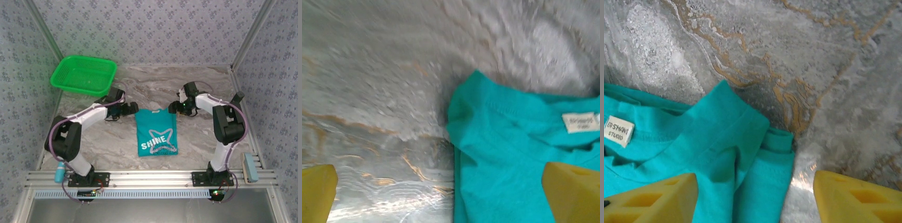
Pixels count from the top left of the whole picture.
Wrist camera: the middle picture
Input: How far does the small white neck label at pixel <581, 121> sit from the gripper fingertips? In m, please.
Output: I'd put it at 0.154m.
